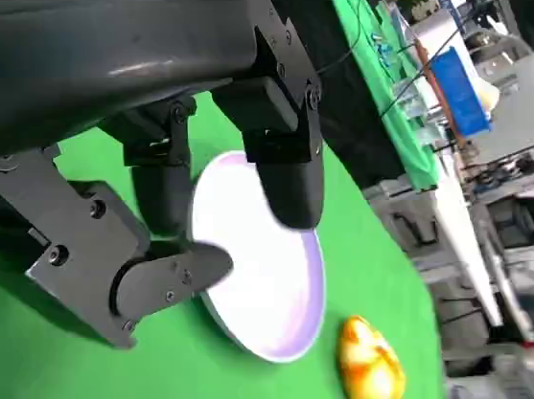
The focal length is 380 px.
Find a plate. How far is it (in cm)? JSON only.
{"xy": [272, 299], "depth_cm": 36.7}
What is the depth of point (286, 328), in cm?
35.9
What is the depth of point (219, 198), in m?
0.359
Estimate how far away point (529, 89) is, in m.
1.356
